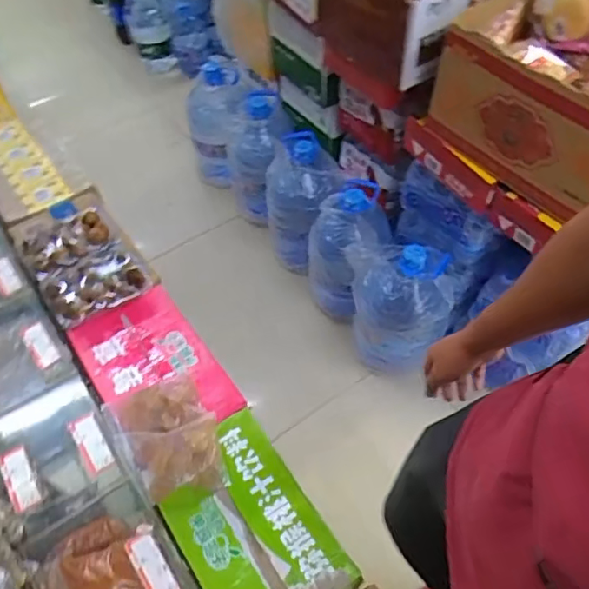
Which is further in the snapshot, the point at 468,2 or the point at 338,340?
the point at 338,340

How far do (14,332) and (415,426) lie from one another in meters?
1.006

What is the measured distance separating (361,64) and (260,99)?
67.8cm

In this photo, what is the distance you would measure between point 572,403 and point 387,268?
42.28 inches

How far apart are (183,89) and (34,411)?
2135mm

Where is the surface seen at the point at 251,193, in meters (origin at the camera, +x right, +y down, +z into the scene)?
(-0.159, -0.375, 2.040)

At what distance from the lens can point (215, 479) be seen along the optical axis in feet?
2.698

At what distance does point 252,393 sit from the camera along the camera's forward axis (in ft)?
5.750

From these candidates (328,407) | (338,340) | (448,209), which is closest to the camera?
(448,209)

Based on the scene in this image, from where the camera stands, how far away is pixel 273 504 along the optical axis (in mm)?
812

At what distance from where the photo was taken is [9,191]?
1.258 m

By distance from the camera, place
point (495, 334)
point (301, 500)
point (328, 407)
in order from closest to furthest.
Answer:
point (495, 334)
point (301, 500)
point (328, 407)

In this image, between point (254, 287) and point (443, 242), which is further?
point (254, 287)

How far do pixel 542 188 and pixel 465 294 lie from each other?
511mm

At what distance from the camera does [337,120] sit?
1.627 metres

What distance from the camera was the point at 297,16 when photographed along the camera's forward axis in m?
1.421

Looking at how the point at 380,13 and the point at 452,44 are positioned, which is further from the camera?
the point at 380,13

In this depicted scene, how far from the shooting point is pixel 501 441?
492 mm

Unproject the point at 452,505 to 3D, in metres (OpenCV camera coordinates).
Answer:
(0.157, 0.210, 0.549)

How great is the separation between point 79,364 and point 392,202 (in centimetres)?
106.8

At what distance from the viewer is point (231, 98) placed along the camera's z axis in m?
1.954

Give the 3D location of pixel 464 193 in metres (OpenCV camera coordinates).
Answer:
(0.384, -0.229, 1.245)

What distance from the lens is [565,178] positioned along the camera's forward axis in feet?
3.415
